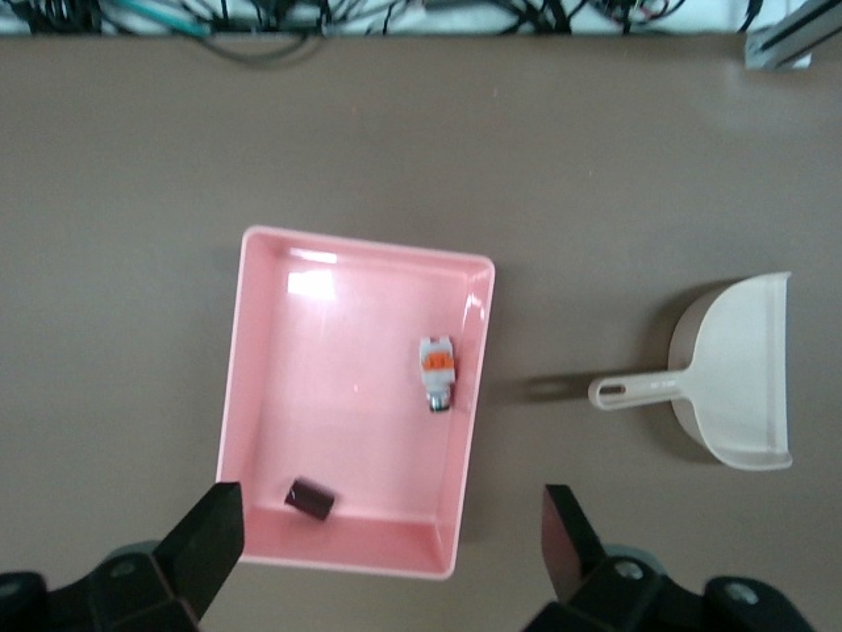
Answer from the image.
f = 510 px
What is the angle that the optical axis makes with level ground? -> 86 degrees
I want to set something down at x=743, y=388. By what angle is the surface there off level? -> 1 degree
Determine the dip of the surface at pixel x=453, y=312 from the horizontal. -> 2 degrees
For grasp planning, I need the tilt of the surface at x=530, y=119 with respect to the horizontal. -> 0 degrees
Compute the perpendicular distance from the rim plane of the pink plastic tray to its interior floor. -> 0.09 metres
